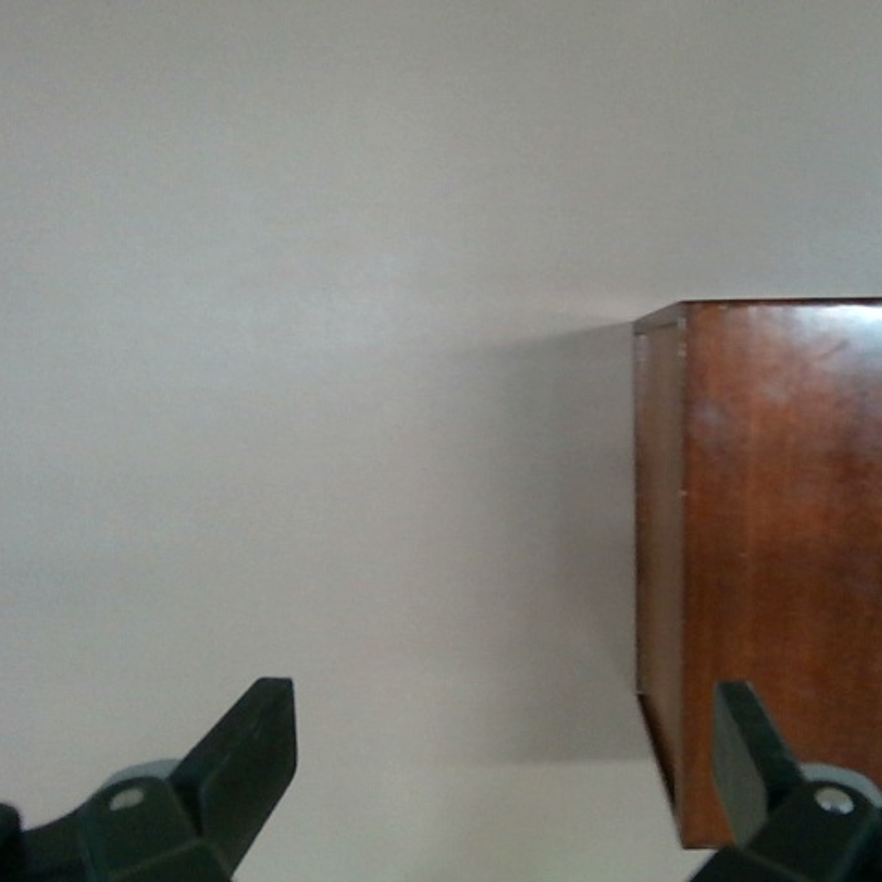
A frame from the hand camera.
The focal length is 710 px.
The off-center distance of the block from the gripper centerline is 20.3 centimetres to the right.
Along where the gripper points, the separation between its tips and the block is 26.5 centimetres.
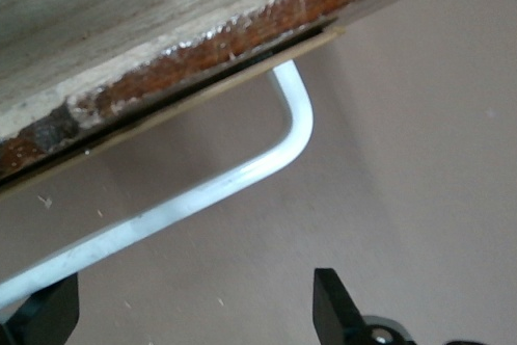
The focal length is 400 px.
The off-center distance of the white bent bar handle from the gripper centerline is 2.6 centimetres to the left.
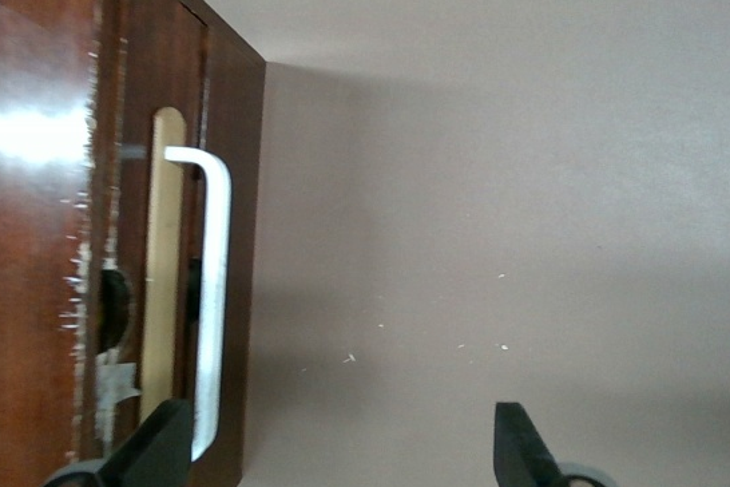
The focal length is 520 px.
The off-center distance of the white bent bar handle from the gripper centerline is 7.0 centimetres to the left.
